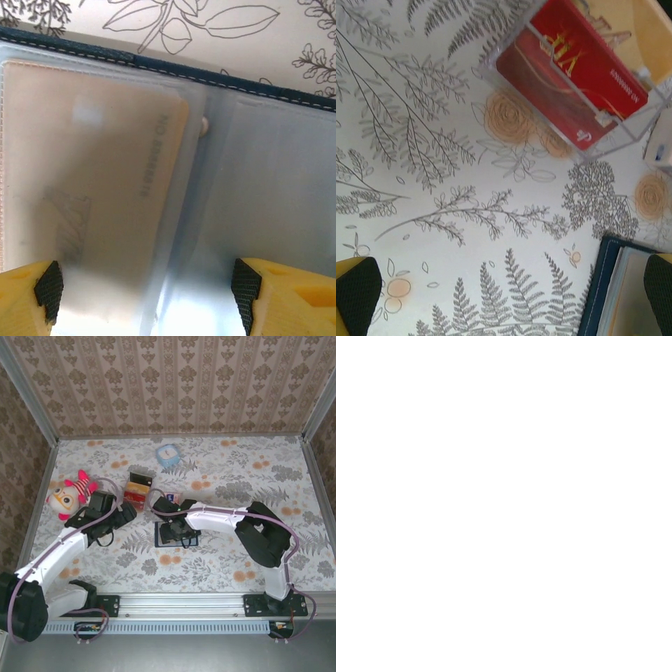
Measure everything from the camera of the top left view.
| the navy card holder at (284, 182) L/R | Right. |
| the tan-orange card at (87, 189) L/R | Left. |
